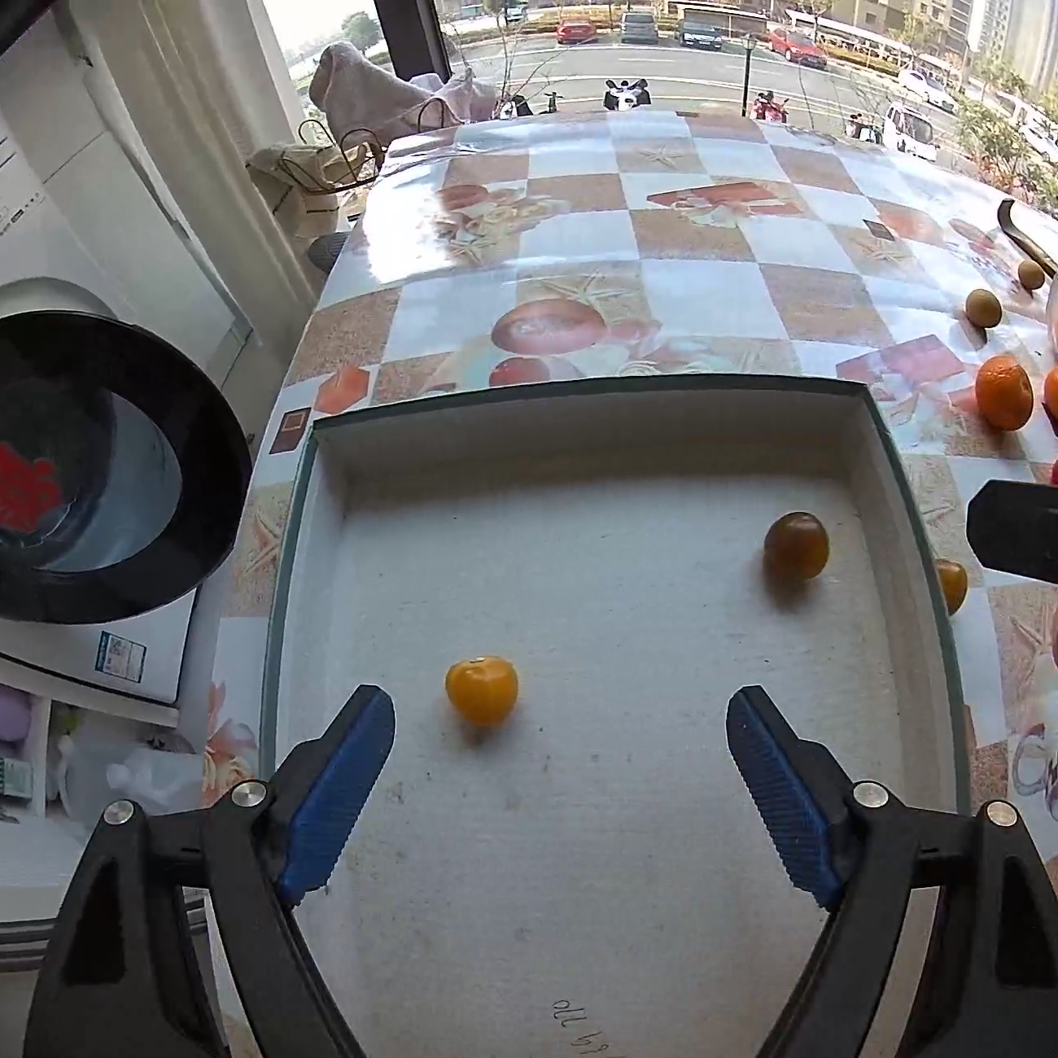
Operator: Which way in the image would the dark brownish tomato at pixel 797,546 need to slide to cover the yellow tomato at pixel 482,690, left or right?
Options: right | left
Robot: left
Operator: To stop the yellow tomato at pixel 482,690 from being pushed sideways into the dark brownish tomato at pixel 797,546, which side of the yellow tomato at pixel 482,690 should a stopper go on, left or right, as the camera sees it?
Options: right | left
Robot: right
Operator: Which way, left or right, should you tell someone standing in front of the camera and facing it to turn so the shallow white box at pixel 886,460 is straight ahead?
Options: left | right
Robot: left
